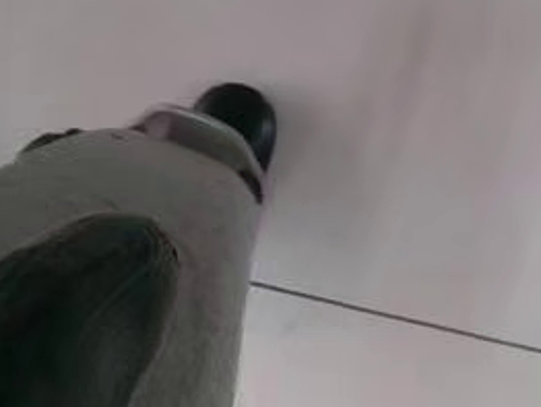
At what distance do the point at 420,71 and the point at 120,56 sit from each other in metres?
0.220

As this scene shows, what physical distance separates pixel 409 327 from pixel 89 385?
1.916 ft

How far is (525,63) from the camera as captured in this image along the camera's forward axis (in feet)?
2.008

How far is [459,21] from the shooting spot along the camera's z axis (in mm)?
610

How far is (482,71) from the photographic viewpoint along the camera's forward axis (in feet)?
2.010

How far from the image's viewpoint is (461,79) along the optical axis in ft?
2.012

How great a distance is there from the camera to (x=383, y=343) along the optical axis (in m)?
0.652

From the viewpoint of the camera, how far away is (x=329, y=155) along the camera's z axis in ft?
2.027

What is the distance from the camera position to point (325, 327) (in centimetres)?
65.3

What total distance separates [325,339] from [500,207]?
169 mm

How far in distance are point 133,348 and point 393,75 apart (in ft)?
1.774

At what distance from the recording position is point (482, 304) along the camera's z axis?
24.74 inches

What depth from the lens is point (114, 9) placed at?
607 mm

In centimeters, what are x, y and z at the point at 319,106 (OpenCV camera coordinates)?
(3.7, -7.2, 61.5)

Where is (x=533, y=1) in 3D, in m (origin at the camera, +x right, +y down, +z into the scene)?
(0.199, -0.153, 0.608)

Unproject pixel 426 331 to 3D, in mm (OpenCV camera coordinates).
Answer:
(122, 99, 648)

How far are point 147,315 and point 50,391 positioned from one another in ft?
0.081
